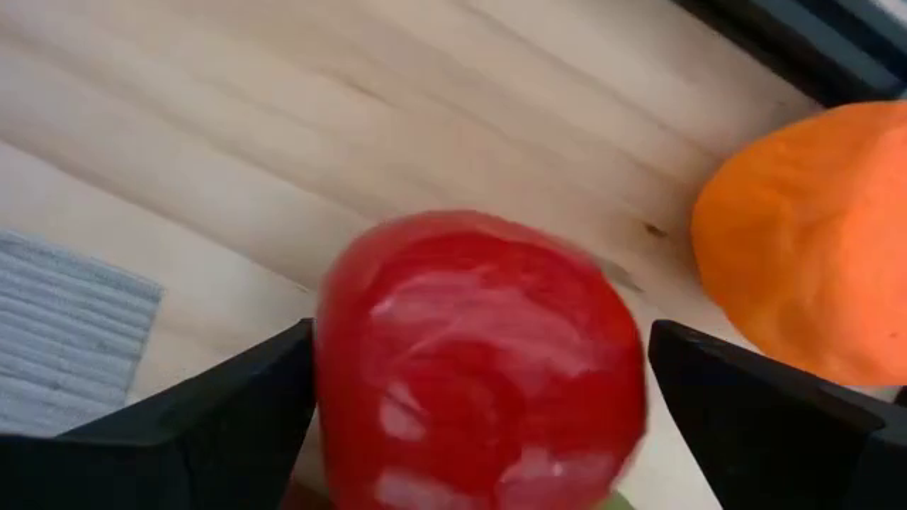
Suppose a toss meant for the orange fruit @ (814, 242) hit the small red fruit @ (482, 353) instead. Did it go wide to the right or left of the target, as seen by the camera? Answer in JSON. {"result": "left"}
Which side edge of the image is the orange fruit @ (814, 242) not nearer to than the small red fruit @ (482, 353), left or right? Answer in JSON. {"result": "left"}
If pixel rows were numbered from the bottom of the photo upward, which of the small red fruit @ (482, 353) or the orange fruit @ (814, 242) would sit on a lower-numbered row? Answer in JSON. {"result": "the small red fruit"}
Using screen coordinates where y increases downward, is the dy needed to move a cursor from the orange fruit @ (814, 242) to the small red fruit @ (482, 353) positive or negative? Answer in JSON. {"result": "positive"}
